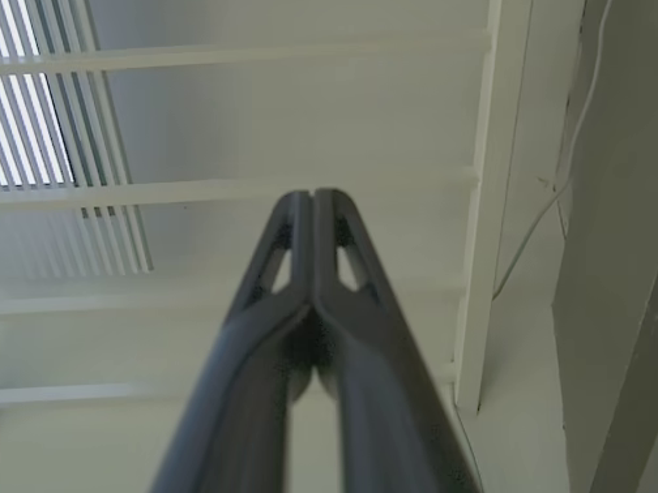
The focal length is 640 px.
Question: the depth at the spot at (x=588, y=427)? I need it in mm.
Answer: ~1056 mm

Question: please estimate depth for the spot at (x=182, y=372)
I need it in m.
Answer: ~1.128 m

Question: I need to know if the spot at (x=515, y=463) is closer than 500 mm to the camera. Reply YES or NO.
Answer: NO

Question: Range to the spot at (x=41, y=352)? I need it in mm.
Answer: ~1121 mm

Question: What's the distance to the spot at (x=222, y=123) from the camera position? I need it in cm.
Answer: ~103.0 cm

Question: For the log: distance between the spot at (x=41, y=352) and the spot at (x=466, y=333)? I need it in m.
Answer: ~0.734 m

